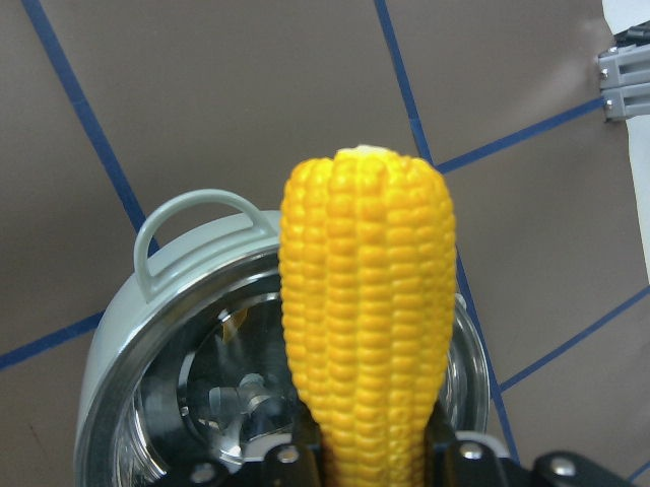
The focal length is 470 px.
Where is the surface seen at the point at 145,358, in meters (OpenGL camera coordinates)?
(-0.090, -0.057, -0.231)

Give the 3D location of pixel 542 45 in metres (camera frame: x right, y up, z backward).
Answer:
(0.201, 0.187, -0.442)

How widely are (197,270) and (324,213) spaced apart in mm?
148

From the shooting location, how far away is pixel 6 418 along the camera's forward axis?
1.072ft

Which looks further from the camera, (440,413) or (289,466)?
(440,413)

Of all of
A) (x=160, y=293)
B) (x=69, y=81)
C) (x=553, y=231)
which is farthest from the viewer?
(x=553, y=231)

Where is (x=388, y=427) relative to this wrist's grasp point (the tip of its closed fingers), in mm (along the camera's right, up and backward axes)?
(3, 10, 39)

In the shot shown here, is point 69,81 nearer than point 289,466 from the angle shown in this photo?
No

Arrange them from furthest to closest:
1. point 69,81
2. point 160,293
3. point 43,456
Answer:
1. point 43,456
2. point 69,81
3. point 160,293

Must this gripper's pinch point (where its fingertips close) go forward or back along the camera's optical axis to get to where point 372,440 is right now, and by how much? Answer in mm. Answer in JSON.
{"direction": "back", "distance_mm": 39}

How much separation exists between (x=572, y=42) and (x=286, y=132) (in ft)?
0.990

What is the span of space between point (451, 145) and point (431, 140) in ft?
0.071

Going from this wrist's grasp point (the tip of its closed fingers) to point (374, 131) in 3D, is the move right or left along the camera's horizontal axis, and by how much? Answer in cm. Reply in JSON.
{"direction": "right", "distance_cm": 2.6}

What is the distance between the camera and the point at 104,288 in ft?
1.107

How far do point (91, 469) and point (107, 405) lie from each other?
0.035m

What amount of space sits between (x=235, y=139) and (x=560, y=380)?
0.431 meters

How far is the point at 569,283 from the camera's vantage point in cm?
50.0

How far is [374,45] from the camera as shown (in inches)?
15.09

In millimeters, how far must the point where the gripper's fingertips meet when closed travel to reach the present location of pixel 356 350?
55

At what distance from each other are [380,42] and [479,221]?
0.187 metres

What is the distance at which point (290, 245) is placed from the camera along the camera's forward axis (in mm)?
120

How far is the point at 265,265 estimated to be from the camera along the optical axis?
248mm

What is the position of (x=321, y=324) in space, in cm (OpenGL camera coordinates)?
(-0.2, -2.1, -11.9)

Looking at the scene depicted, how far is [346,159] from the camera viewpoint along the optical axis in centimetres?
11.5

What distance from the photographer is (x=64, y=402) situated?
33.9cm

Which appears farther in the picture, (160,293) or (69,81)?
(69,81)

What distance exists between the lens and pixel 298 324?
123 mm
